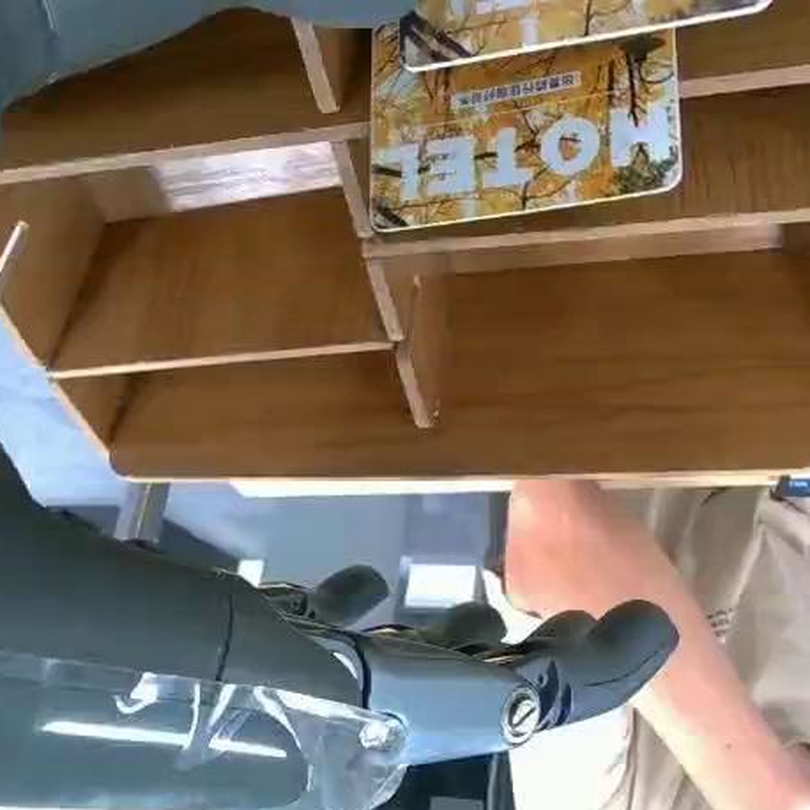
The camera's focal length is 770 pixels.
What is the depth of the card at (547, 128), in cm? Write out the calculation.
Real size ≈ 5.4 cm
Edges: (372, 128), (678, 128)
Apparent size = 678 − 372 = 306 px
Depth = focal length × real size ÷ apparent size = 770 × 5.4 ÷ 306 = 13.6 cm
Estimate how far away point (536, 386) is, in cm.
19.3
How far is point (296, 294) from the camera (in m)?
0.19
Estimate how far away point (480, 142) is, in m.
0.13
